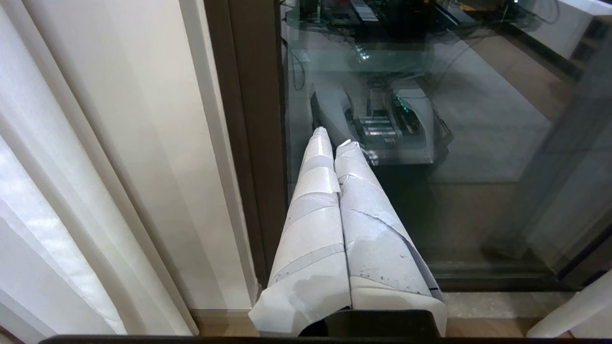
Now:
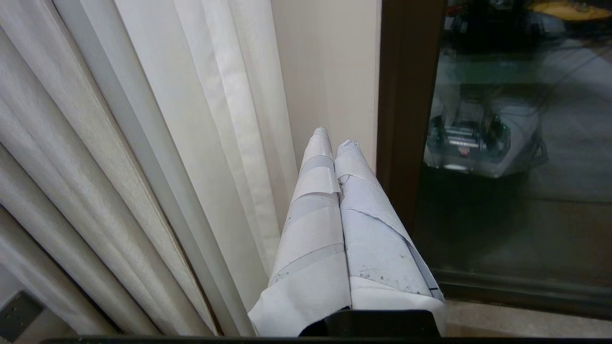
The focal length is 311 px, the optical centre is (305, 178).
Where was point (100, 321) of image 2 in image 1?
out of view
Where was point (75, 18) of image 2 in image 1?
out of view
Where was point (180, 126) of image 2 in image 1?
out of view
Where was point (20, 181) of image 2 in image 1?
out of view
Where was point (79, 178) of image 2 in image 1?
out of view
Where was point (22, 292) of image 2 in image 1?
out of view
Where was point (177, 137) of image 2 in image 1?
out of view
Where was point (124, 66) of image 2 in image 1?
out of view
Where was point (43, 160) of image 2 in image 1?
out of view
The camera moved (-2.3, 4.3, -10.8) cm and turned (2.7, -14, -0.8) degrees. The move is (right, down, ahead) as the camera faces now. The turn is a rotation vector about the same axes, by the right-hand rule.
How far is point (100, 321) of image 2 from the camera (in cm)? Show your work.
Same point in image 1: out of view, so can't triangulate
Depth by eye ≈ 76.3 cm
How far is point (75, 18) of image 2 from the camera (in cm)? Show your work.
Same point in image 1: out of view, so can't triangulate
Depth by eye ≈ 35.7 cm
